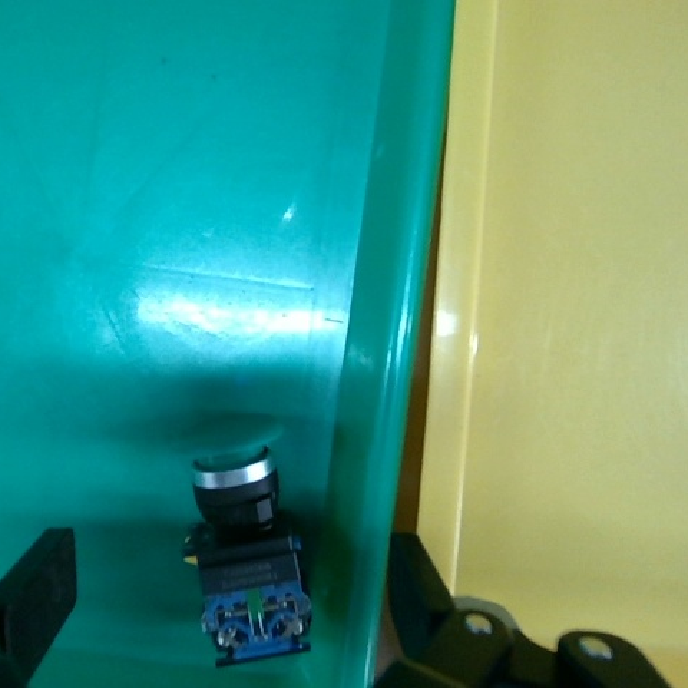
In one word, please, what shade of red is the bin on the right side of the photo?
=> Yellow
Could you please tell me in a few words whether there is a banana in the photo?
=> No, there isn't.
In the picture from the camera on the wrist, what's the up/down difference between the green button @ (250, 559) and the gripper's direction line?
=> down 1.2 cm
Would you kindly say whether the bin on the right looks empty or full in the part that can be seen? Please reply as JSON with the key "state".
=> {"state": "empty"}
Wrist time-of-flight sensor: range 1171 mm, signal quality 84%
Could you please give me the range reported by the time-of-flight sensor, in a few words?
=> It reads 1171 mm.
